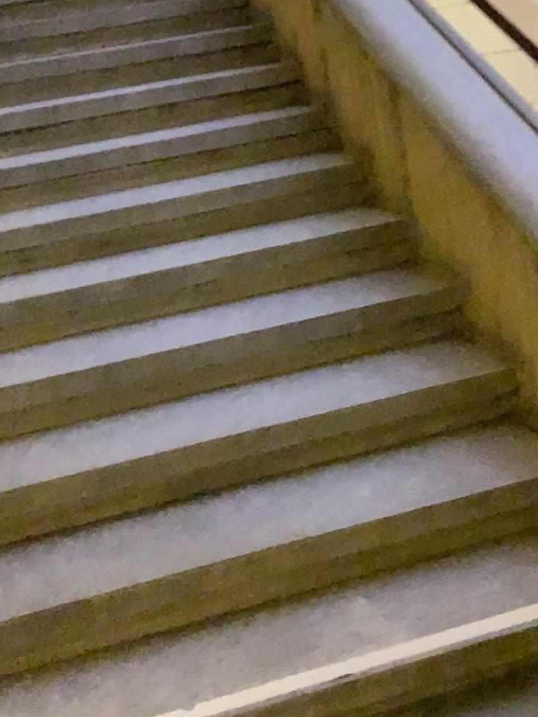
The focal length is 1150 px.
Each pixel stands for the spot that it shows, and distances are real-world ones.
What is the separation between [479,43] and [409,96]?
480mm

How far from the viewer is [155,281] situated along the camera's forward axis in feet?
11.4

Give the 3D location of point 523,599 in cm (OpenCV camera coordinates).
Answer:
(54, 51, 249)

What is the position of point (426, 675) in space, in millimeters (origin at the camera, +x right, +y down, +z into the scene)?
(321, 644, 2405)

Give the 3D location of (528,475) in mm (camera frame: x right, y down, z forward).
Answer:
(625, 280, 2793)

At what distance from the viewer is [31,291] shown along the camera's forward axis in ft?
11.2

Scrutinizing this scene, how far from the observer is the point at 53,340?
10.7ft

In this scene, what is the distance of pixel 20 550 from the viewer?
2773mm

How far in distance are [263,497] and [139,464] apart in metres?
0.31

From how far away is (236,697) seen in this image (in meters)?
2.32

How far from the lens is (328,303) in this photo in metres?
3.35

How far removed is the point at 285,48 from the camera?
169 inches

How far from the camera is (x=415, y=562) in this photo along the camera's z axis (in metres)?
2.71

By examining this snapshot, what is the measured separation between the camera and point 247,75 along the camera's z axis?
4.37m

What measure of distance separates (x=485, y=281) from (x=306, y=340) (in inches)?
20.8
